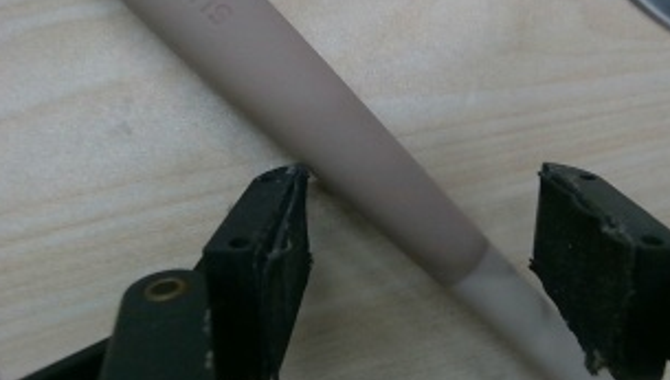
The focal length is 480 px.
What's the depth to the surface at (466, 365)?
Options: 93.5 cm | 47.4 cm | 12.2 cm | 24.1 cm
12.2 cm
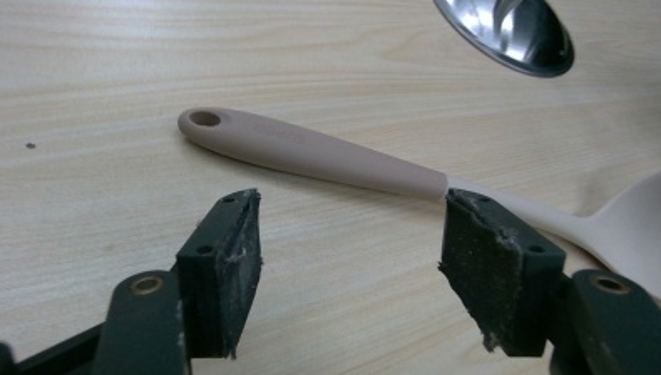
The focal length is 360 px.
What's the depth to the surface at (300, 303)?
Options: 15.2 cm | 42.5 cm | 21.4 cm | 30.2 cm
15.2 cm
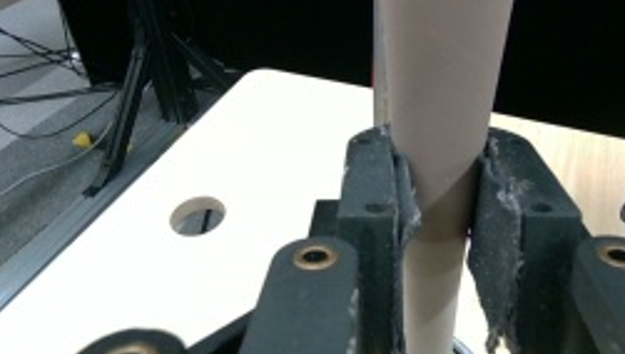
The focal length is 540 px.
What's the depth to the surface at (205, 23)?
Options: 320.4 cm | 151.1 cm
151.1 cm
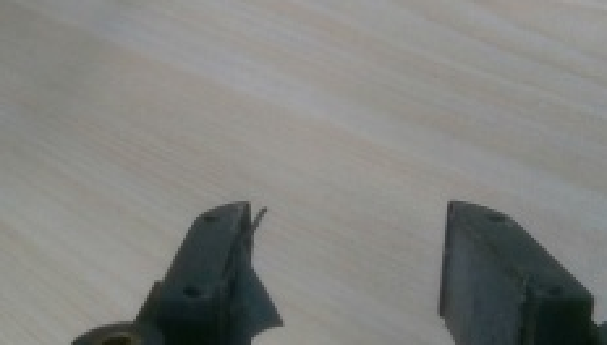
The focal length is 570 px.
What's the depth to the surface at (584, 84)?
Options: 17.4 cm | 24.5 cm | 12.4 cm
17.4 cm
